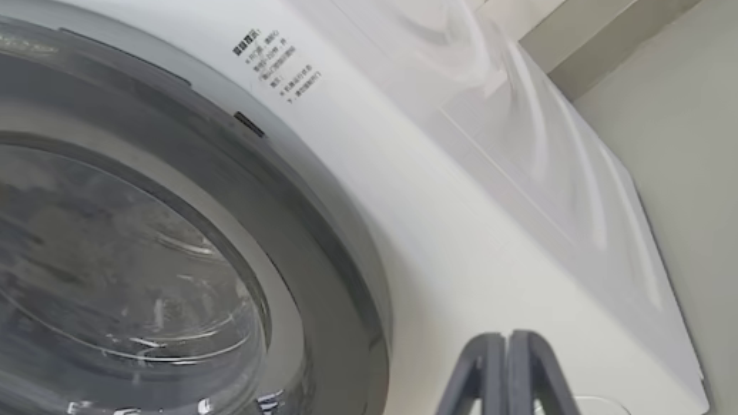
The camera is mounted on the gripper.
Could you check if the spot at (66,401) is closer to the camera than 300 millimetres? nope
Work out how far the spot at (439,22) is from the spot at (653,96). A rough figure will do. 483 millimetres
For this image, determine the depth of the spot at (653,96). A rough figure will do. 892 millimetres
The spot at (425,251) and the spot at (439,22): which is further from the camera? the spot at (439,22)
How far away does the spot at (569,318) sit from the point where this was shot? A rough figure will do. 471 millimetres
